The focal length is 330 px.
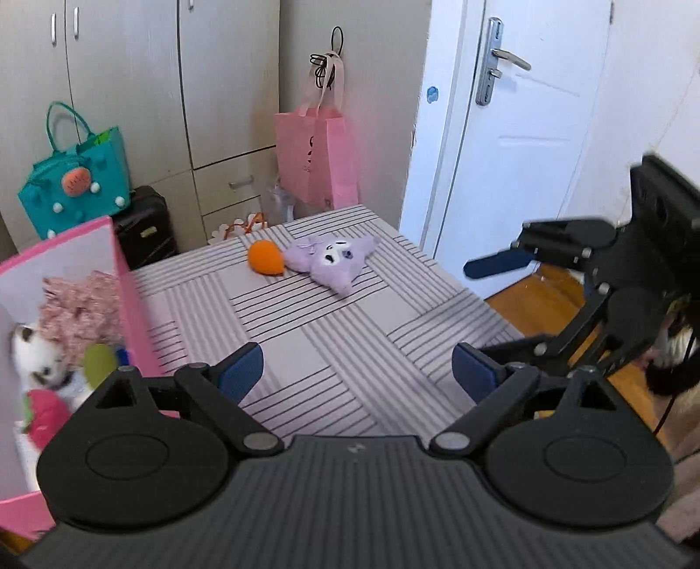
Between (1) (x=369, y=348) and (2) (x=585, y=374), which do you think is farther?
(1) (x=369, y=348)

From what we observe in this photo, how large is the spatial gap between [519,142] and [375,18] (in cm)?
53.1

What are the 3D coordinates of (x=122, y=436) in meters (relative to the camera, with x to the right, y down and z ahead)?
(-0.048, 0.034, 0.049)

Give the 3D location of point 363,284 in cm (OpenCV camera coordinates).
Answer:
(1.2, 1.7, 40.8)

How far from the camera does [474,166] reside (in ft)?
2.529

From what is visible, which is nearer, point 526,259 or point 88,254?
point 526,259

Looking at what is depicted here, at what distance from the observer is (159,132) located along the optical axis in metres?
0.817

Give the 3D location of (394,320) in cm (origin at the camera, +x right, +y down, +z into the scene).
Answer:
(4.7, 5.6, 36.8)

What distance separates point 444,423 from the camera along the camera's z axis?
0.272 meters

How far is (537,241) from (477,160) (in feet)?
2.024

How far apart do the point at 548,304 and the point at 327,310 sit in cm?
133.4

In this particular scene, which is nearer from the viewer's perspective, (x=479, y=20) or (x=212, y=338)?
(x=212, y=338)

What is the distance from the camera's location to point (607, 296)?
0.528 feet

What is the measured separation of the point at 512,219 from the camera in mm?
1040

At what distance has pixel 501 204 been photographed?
93.7cm

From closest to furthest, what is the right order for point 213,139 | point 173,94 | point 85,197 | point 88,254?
point 88,254 < point 85,197 < point 173,94 < point 213,139

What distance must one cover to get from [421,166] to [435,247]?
0.273m

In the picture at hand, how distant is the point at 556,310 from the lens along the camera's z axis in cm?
129.3

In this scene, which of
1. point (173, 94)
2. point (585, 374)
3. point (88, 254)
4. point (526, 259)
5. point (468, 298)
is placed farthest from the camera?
point (173, 94)

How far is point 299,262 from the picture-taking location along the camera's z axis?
39.5 centimetres

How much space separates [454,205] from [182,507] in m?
0.868

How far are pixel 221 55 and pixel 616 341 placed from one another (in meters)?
1.124

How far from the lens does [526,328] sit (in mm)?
1207
